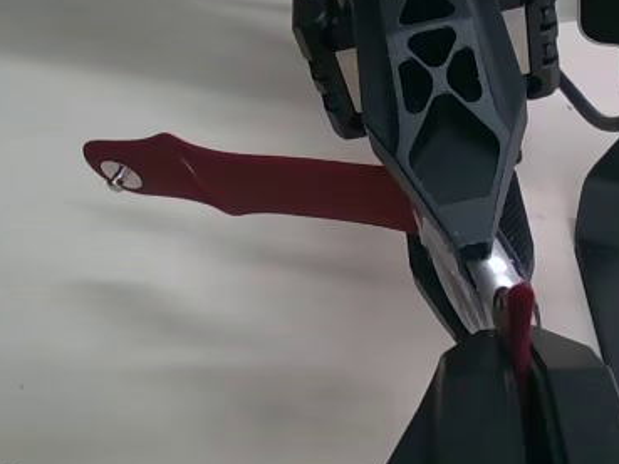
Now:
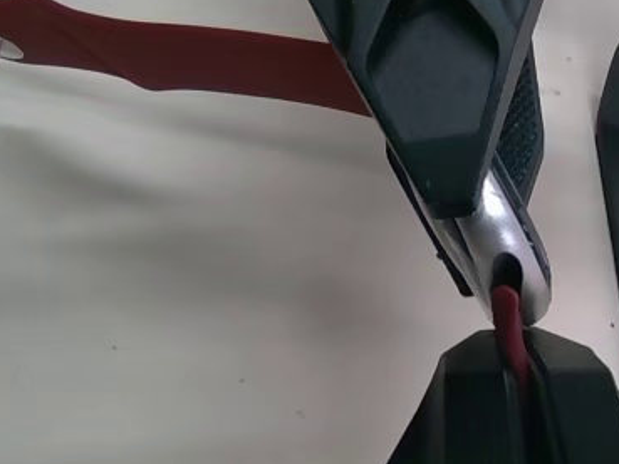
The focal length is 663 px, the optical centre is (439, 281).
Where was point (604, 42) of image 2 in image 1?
[574, 175]
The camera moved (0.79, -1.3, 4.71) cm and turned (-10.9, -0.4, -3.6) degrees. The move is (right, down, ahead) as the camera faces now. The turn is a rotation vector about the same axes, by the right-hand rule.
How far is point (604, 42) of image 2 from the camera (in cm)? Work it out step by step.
Match in image 1: (574, 175)
Lens distortion: small
Without the rotation = (574, 175) rotated by (10.9, 0.4, 3.6) degrees = (596, 49)
Parallax in x = 596 - 604 = -8 px, too small to triangulate
Estimated depth ~ 25.7 cm
